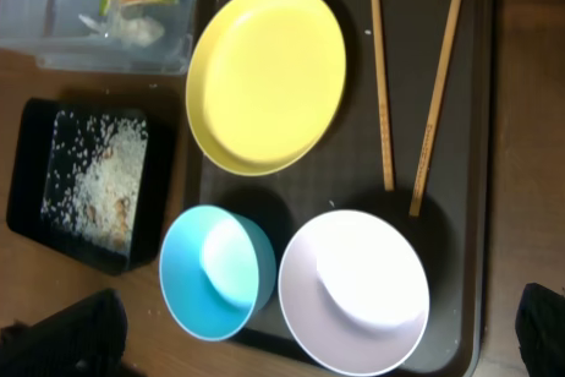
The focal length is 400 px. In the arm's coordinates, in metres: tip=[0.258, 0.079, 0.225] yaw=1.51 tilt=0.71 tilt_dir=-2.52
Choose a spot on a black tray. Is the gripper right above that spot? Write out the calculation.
Black tray: at (332, 181)
Spot straight below the gripper: (461, 249)
Offset right in the picture: about -0.108 m
Offset up in the picture: about 0.055 m
Picture right, in the arm's axes = (cos(yaw), sin(yaw)) = (cos(1.51), sin(1.51)) = (0.061, 0.998)
Picture up, in the arm's axes = (-sin(yaw), cos(yaw)) = (-0.998, 0.061)
Move = offset right * picture right + offset up * picture up = -0.108 * (0.061, 0.998) + 0.055 * (-0.998, 0.061) = (-0.061, -0.104) m
Goal = tip + move = (0.258, 0.079) + (-0.061, -0.104) = (0.197, -0.025) m
Distance to move = sqrt((-0.061)^2 + (-0.104)^2) = 0.121 m
Lined up (within 0.02 m)? 0.121 >= 0.02, so no
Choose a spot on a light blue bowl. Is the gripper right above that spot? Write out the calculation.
Light blue bowl: at (212, 311)
Spot straight below the gripper: (461, 249)
Offset right in the picture: about -0.231 m
Offset up in the picture: about -0.070 m
Picture right, in the arm's axes = (cos(yaw), sin(yaw)) = (cos(1.51), sin(1.51)) = (0.061, 0.998)
Picture up, in the arm's axes = (-sin(yaw), cos(yaw)) = (-0.998, 0.061)
Move = offset right * picture right + offset up * picture up = -0.231 * (0.061, 0.998) + (-0.070) * (-0.998, 0.061) = (0.056, -0.235) m
Goal = tip + move = (0.258, 0.079) + (0.056, -0.235) = (0.314, -0.156) m
Distance to move = sqrt(0.056^2 + (-0.235)^2) = 0.242 m
Lined up (within 0.02 m)? 0.242 >= 0.02, so no
